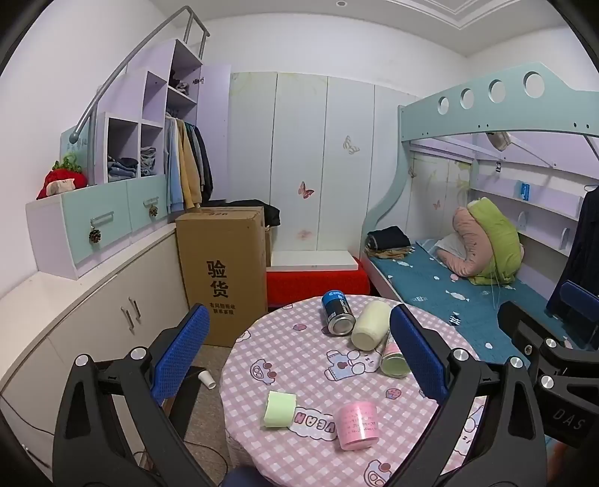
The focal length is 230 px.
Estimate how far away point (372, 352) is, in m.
0.442
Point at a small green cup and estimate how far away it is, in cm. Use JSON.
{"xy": [280, 408], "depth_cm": 26.4}
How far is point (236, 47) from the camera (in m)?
1.333
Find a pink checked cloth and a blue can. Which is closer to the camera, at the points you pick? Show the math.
Pink checked cloth: pixel (300, 360), depth ≈ 42.7 cm
Blue can: pixel (338, 311), depth ≈ 49.3 cm
Depths: 42.7 < 49.3
Answer: pink checked cloth
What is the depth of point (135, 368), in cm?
5.5
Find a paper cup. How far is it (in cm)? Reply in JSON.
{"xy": [207, 378], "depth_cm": 102.8}
